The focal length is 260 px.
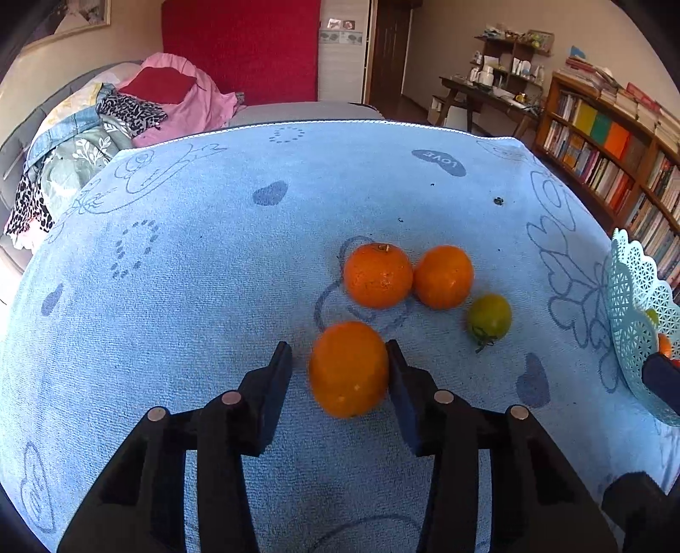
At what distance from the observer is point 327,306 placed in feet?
0.49

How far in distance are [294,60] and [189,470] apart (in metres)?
3.05

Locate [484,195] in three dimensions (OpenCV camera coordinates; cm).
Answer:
(16.0, -9.3, 24.2)

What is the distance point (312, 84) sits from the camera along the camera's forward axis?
7.260ft

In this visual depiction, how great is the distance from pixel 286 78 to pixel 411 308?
9.705 ft

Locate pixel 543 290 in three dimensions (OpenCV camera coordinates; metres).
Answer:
(0.168, 0.008, 0.165)

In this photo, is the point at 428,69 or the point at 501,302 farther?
the point at 428,69

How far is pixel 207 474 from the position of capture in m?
0.04

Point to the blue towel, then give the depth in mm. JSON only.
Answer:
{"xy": [213, 277], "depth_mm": 157}

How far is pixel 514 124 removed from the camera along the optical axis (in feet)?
5.06

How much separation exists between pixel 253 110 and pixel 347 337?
6.859 feet

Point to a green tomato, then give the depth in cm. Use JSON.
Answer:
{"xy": [490, 316], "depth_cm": 12.7}

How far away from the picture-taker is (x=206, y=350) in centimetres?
12.6

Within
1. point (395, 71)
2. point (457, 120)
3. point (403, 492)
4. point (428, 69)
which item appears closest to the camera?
point (403, 492)

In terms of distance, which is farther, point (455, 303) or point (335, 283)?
point (335, 283)

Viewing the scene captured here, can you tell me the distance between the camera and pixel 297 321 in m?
0.14

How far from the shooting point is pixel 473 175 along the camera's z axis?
270 mm

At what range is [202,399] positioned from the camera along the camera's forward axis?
0.11m

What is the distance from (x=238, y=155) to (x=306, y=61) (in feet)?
9.04
